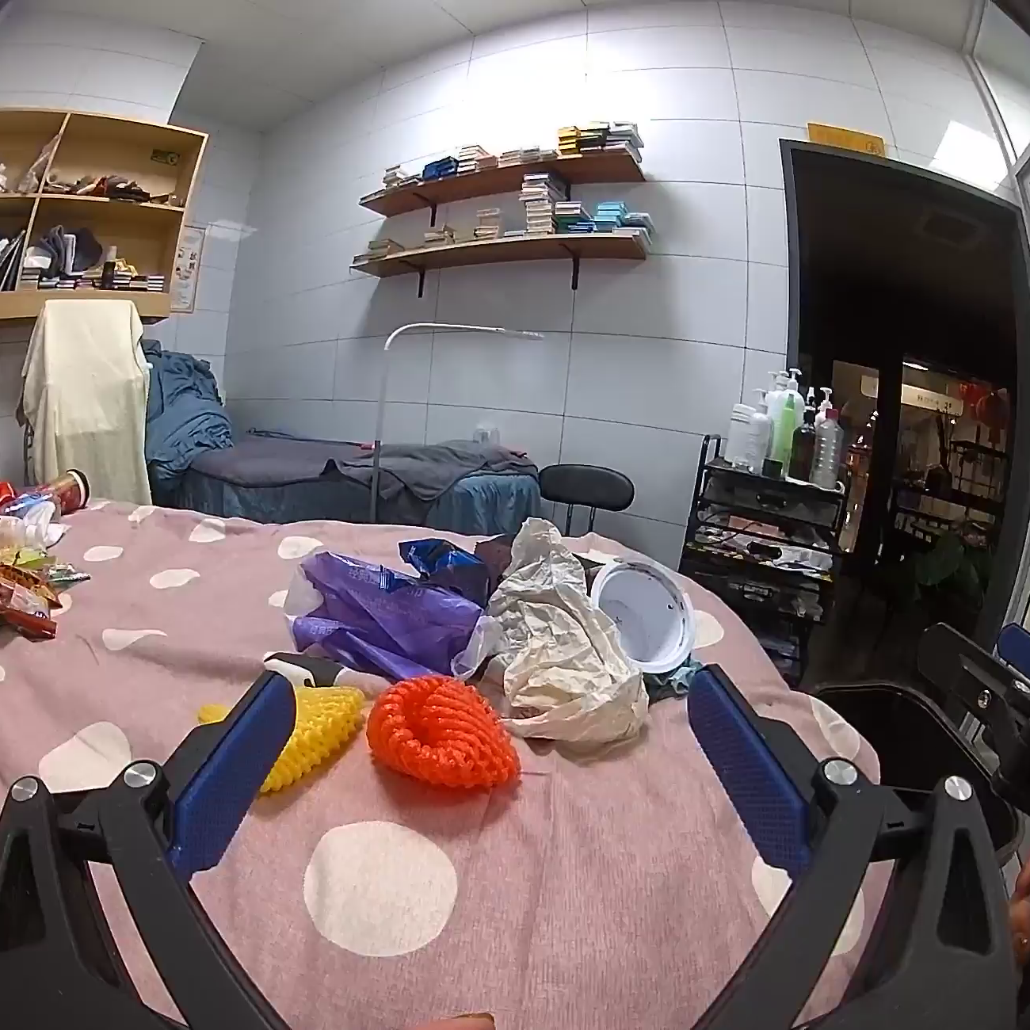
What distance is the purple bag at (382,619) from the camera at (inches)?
13.0
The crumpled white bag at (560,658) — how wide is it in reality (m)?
0.092
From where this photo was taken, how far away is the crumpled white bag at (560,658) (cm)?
30.2
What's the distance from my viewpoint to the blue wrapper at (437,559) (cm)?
35.1
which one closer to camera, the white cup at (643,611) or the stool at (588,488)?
white cup
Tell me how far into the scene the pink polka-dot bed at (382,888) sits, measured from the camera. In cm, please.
15.4
